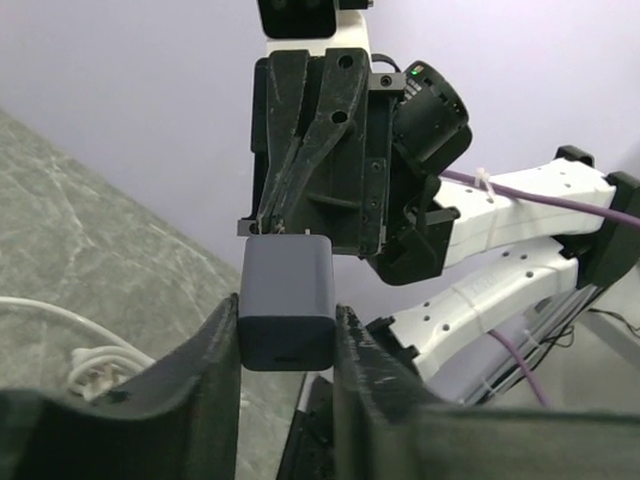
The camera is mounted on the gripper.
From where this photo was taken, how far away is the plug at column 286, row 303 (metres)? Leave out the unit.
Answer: 0.128
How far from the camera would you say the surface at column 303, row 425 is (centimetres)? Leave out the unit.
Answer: 52.1
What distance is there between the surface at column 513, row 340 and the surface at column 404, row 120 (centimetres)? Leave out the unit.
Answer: 58.2
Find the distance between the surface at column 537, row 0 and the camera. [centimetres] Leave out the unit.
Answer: 66.5
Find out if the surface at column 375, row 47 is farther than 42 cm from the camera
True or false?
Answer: true
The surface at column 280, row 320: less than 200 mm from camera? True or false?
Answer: true
